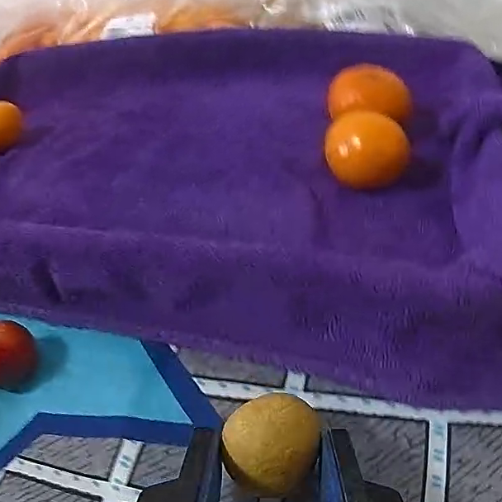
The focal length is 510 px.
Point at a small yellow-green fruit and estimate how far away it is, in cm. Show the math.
Location: (271, 443)
Opposite edges: (259, 496), (280, 391)
Span in pixels = sqrt((280 - 259)^2 + (496 - 391)^2) = 107 px
Physical span: about 2.5 cm
Distance = focal length * physical span / span in pixels = 510 * 2.5 / 107 = 11.9 cm
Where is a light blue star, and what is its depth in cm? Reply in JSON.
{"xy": [87, 385], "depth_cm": 15.6}
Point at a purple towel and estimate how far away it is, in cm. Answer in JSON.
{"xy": [195, 216], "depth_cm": 20.2}
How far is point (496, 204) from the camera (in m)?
0.148
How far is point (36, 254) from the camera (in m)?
0.154
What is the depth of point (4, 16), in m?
0.370
